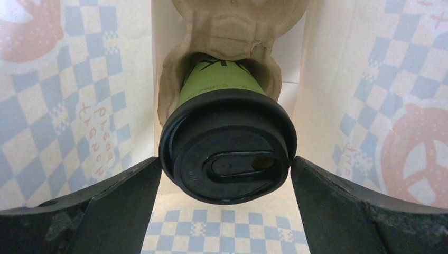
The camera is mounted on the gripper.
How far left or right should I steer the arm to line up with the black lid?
Roughly 0.2cm to the right for the black lid.
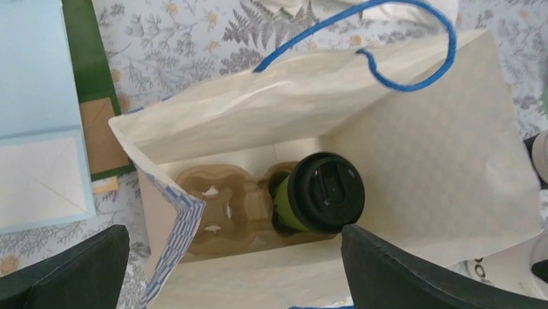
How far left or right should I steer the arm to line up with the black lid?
Roughly 9.0cm to the right for the black lid.
